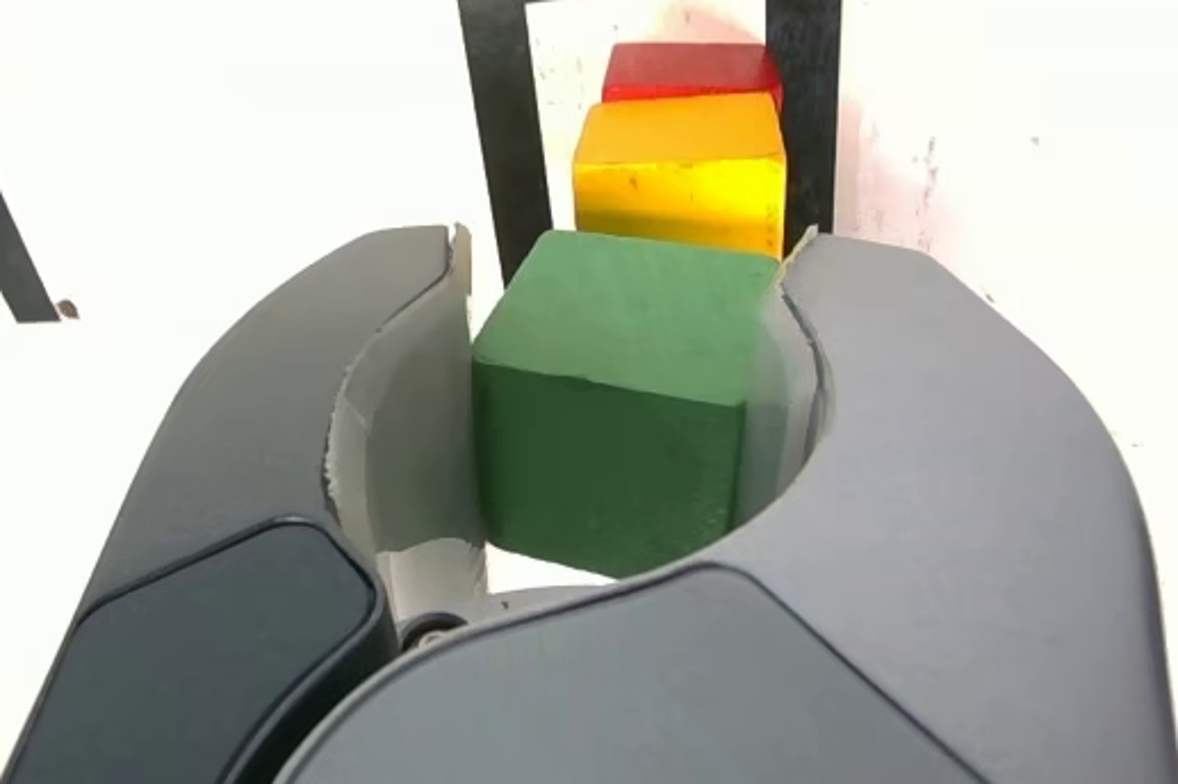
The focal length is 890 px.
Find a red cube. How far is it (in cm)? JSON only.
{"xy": [691, 69], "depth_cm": 21.3}
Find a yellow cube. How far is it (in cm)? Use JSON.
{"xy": [682, 172], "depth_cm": 16.6}
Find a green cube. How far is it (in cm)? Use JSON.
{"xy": [616, 395], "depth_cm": 11.7}
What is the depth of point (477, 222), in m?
0.275
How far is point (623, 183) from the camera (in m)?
0.170
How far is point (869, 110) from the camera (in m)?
0.233
